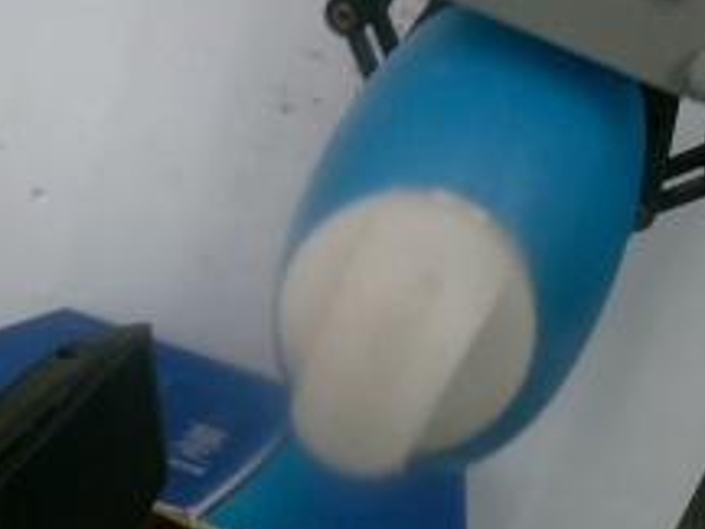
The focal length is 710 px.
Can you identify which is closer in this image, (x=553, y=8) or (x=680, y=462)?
(x=553, y=8)

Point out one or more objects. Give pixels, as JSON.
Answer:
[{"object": "bottle", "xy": [481, 223]}]

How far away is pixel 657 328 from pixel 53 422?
0.366m

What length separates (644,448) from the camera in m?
0.391

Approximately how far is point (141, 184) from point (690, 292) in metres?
0.309

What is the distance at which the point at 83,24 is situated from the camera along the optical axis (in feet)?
1.304

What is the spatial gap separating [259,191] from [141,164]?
0.067 metres

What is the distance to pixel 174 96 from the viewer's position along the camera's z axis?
0.397 meters

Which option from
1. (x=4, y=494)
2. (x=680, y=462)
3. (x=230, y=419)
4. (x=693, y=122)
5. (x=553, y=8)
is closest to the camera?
(x=4, y=494)

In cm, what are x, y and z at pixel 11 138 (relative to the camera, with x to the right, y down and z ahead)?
(-18.8, -6.9, 41.2)

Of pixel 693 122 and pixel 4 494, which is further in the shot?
pixel 693 122

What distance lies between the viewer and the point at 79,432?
7.9 cm

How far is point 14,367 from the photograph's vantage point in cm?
32.5

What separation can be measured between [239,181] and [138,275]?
81 millimetres

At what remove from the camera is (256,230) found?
401 mm

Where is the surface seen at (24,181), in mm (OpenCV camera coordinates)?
(-183, -46, 415)

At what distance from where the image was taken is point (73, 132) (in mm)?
407

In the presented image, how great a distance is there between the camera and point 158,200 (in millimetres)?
406
